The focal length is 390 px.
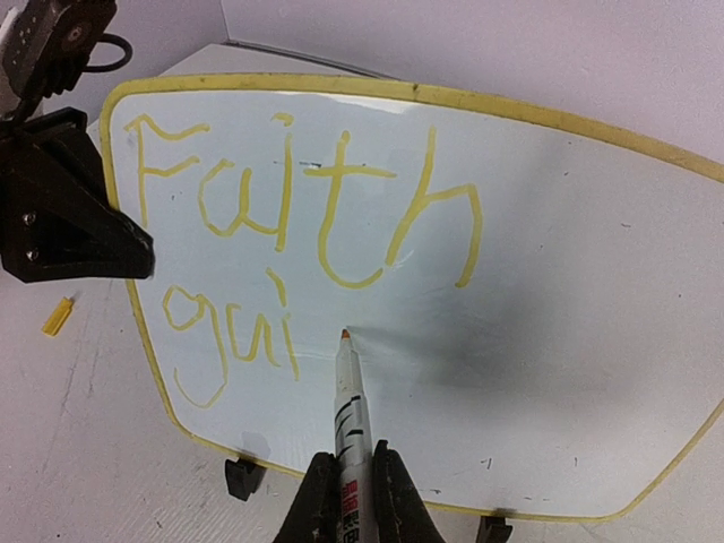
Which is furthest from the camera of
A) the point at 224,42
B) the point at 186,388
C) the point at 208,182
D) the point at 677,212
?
the point at 224,42

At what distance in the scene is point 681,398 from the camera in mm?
135

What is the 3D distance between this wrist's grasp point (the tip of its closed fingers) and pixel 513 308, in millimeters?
80

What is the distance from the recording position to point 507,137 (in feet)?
0.354

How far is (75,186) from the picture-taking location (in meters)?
0.139

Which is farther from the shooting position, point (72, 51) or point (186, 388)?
point (186, 388)

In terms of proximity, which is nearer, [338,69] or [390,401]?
[390,401]

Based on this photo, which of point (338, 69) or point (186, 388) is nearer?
point (186, 388)

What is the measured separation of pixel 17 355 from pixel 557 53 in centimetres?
66.1

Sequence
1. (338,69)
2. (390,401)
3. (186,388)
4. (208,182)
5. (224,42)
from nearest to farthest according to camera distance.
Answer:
(208,182), (390,401), (186,388), (338,69), (224,42)

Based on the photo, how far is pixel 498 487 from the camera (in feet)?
0.605

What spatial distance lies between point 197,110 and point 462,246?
10.6cm

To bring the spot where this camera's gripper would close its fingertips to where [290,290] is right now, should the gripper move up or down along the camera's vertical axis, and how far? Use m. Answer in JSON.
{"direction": "up", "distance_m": 0.044}

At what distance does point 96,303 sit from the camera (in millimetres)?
309

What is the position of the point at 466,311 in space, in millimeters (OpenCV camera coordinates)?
(42, 15, 140)

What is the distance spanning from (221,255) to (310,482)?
4.18 inches

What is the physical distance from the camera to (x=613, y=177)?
4.08 inches

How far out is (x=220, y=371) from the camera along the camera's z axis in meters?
0.189

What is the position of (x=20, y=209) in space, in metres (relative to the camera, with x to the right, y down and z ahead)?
(-0.149, -0.028, 0.129)

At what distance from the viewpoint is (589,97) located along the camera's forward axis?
0.371 m

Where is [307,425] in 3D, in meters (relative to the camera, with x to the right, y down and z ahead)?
(-0.024, 0.080, 0.192)

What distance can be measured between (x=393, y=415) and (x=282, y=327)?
67 millimetres

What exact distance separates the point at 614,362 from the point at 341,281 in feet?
0.393

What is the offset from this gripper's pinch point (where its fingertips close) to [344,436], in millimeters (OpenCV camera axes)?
(-5, -8, 4)

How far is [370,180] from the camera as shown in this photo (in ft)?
0.411

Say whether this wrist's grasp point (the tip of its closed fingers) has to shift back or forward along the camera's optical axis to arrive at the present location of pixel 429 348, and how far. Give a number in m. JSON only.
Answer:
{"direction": "forward", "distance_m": 0.059}

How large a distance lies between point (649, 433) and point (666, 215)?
121 mm
